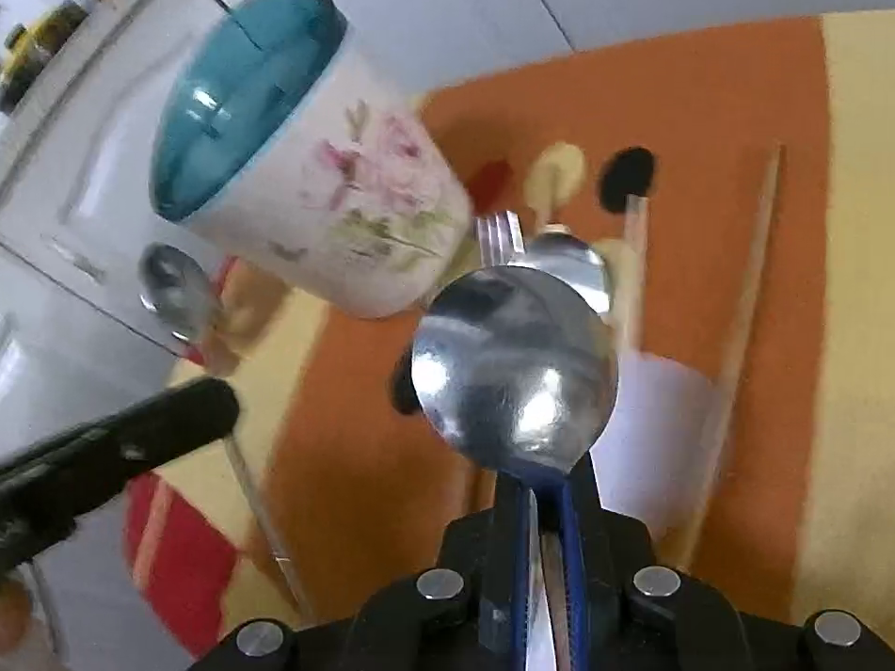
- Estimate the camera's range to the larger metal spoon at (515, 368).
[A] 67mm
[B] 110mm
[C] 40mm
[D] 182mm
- [B]
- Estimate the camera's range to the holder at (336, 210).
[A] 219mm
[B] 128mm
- [A]
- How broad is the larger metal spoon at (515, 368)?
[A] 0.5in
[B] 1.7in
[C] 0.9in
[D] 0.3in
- [B]
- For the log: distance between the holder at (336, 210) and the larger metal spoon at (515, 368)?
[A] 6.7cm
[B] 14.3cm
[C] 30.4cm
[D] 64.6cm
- [B]
